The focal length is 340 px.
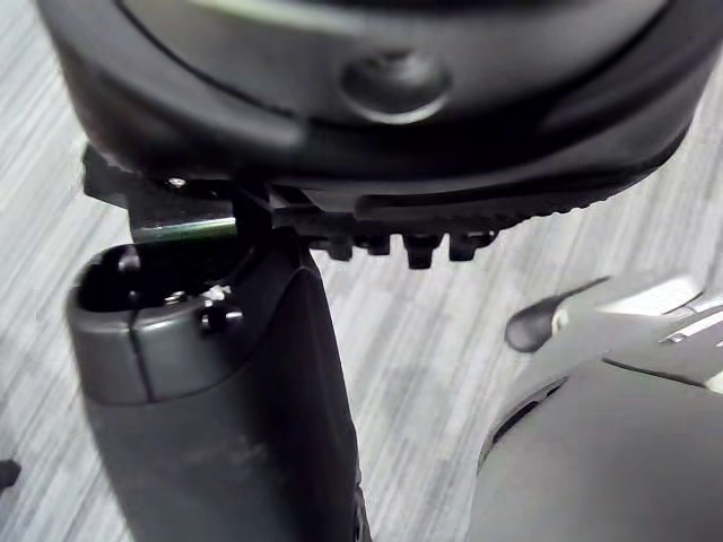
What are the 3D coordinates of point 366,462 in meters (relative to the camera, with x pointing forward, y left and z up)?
(0.592, 0.003, -0.322)

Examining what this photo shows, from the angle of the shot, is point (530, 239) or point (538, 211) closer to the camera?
point (538, 211)

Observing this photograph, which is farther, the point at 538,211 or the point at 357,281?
the point at 357,281

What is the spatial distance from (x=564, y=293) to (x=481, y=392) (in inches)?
8.41

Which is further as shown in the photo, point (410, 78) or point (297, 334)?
point (297, 334)

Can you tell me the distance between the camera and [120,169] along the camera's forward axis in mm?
61

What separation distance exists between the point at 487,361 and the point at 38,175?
43.49 inches

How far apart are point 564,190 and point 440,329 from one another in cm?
54.7

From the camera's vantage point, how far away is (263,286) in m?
0.060

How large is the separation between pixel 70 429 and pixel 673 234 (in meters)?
1.185

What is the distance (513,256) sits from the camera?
587mm

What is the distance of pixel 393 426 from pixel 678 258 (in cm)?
53.8

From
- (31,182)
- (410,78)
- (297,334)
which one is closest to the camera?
(410,78)

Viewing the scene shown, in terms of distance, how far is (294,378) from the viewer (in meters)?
0.067

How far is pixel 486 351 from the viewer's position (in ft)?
1.888

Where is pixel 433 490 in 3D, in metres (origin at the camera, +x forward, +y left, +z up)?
(0.565, -0.107, -0.354)

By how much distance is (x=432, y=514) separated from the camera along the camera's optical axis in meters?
0.561

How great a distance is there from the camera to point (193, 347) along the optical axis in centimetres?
5.2

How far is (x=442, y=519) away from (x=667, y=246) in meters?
0.573

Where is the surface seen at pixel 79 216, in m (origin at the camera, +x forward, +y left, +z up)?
(0.782, 0.662, 0.137)

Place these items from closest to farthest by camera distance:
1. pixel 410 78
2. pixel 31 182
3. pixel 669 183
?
pixel 410 78
pixel 669 183
pixel 31 182

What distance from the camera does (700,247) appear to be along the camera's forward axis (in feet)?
1.779

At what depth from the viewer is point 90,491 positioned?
67.4 cm
